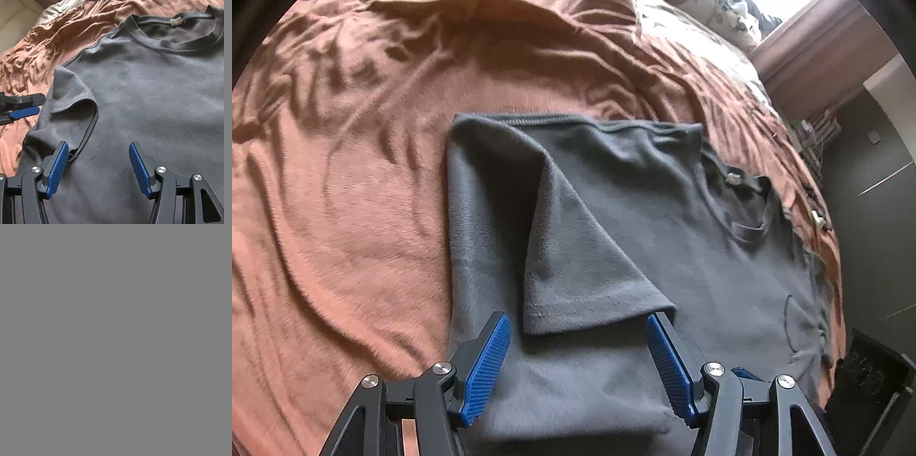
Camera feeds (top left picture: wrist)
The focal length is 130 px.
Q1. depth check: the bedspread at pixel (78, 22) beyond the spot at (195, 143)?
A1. Yes

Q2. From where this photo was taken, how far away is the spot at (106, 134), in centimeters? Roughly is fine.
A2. About 17 centimeters from the camera.

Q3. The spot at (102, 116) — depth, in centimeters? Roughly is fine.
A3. 19 centimeters, roughly.

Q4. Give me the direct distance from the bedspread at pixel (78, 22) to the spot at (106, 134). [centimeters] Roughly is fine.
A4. 34 centimeters or so.

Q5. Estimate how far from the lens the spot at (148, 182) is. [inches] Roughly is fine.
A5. I'd say 3 inches.

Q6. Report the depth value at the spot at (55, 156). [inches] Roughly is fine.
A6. It's about 4 inches away.

